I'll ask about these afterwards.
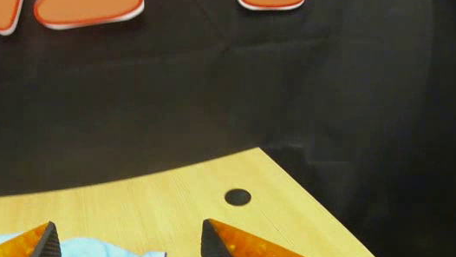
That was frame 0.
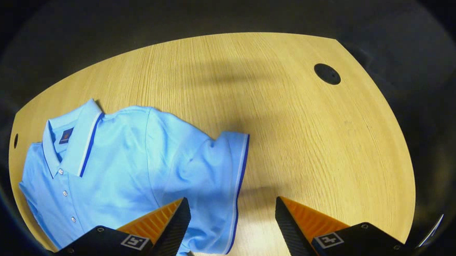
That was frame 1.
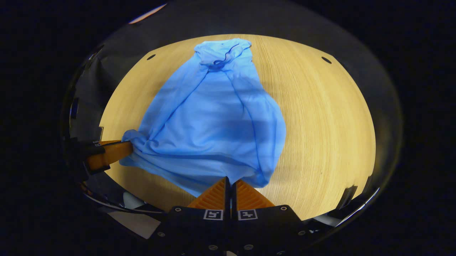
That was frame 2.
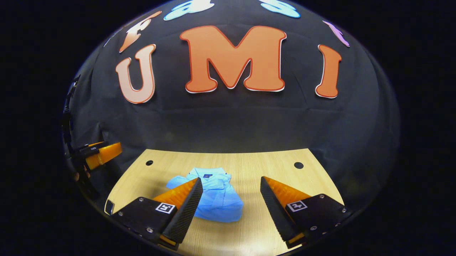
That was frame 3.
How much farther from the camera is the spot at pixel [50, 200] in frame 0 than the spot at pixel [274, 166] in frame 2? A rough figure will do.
12 in

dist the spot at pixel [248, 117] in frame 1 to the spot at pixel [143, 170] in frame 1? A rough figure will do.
5 in

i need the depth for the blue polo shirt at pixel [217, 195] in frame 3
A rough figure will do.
15 in

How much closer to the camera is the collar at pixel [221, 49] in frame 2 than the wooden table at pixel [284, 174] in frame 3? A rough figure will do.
8 in

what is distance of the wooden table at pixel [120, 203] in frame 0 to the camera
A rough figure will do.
19 in

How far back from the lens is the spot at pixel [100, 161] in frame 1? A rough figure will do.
6 in

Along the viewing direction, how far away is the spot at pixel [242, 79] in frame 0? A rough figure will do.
21 in

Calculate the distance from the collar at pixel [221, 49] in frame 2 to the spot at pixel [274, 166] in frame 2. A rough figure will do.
14 in

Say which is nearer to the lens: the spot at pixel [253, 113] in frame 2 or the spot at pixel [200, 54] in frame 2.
The spot at pixel [253, 113] in frame 2

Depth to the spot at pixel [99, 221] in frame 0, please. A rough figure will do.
17 in

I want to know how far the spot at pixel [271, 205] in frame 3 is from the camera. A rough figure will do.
3 in

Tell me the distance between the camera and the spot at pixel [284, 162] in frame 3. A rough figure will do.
21 in

